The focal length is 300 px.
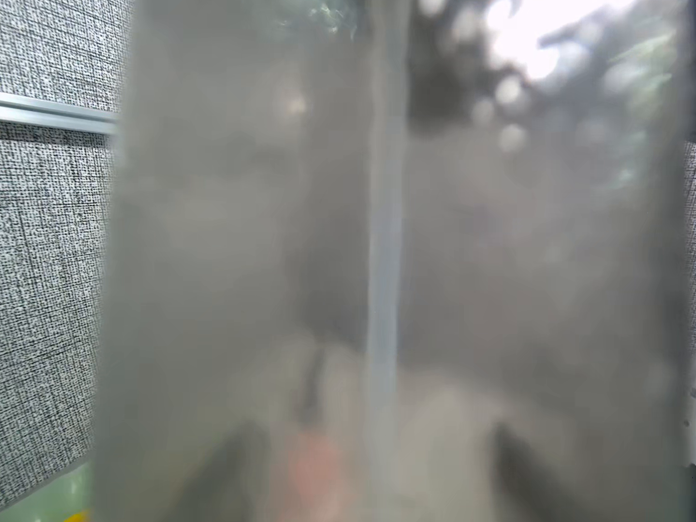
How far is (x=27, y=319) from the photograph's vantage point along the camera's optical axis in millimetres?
427

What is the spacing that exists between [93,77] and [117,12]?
10.2 cm

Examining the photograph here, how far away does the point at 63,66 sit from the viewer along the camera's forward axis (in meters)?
0.42

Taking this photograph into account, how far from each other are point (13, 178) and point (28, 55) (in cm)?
14.2

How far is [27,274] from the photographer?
0.42 meters

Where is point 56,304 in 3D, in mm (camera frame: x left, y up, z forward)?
(410, -58, 451)

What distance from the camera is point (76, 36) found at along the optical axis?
1.420 feet

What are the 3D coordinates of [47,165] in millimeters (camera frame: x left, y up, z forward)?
(394, 118, 423)

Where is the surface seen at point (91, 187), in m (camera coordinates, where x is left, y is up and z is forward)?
(0.375, 0.101, 0.467)

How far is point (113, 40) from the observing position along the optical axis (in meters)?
0.47

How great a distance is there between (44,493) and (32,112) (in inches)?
16.66

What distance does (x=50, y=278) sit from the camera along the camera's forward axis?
443mm

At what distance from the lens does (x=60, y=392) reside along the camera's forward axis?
1.526 ft

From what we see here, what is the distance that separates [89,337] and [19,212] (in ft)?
0.62

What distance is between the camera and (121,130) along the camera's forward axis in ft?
1.18

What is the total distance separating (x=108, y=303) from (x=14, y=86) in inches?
10.76

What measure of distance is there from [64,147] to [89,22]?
6.60 inches

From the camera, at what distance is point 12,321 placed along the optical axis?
1.364ft
